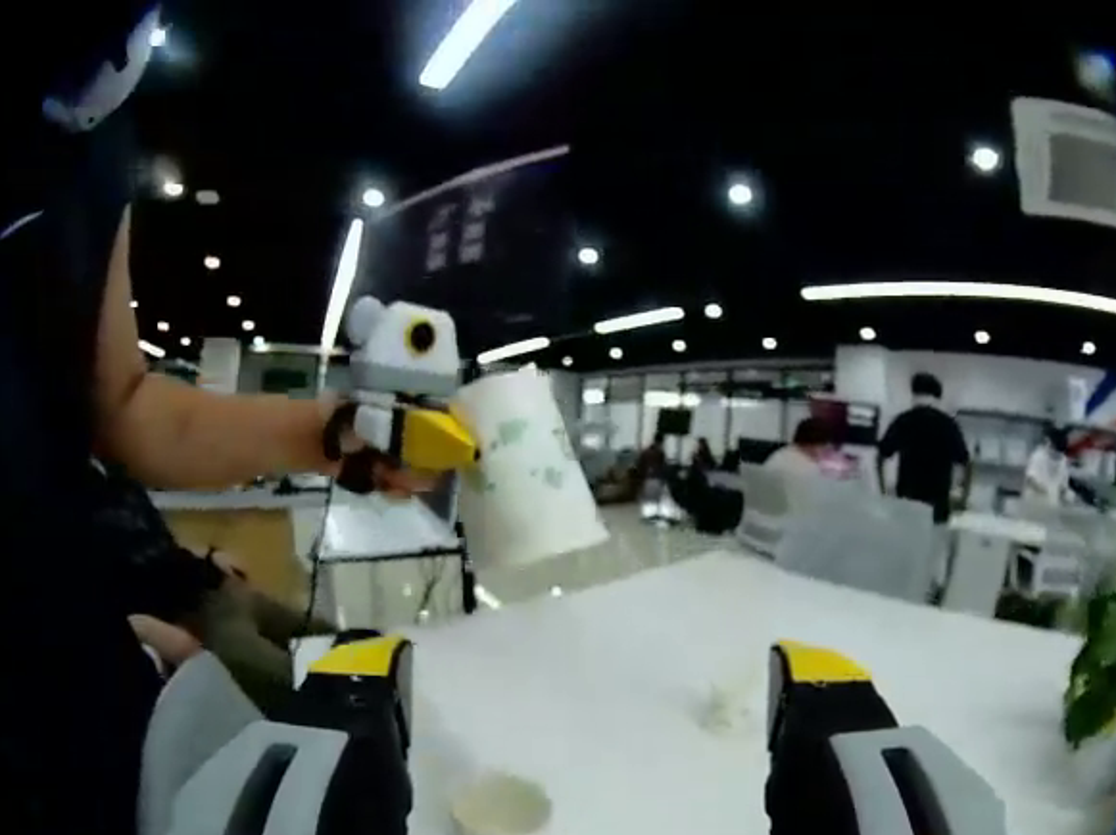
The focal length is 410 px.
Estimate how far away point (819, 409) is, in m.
2.60
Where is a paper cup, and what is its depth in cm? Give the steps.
Location: (529, 509)
Opposite edges: (463, 483), (572, 451)
Size in the image = √((572 − 463)² + (483 − 451)²) = 114 px
Real size ≈ 5.1 cm
Distance = focal length × real size ÷ size in the image = 410 × 5.1 ÷ 114 = 18.3 cm
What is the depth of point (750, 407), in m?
5.18
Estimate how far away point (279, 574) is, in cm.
147.8
